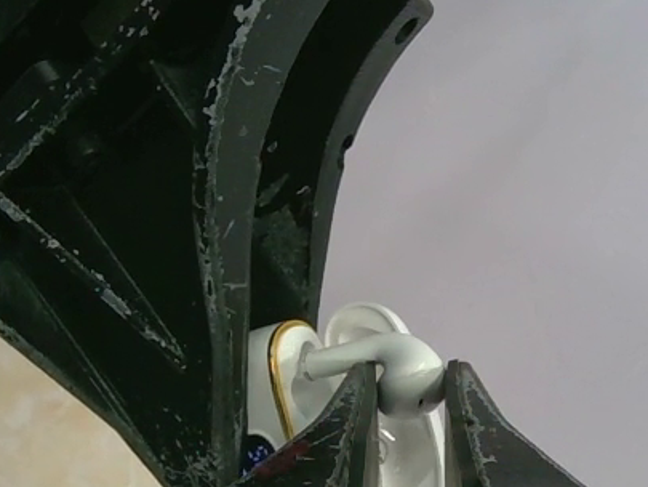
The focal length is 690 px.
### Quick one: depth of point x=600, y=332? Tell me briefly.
Point x=600, y=332 lies at roughly 22.7 in from the camera.

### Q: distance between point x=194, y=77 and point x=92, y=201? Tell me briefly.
A string stretched from point x=194, y=77 to point x=92, y=201 would measure 1.5 in.

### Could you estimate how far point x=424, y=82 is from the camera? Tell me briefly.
From where the picture was taken, point x=424, y=82 is about 26.2 in away.

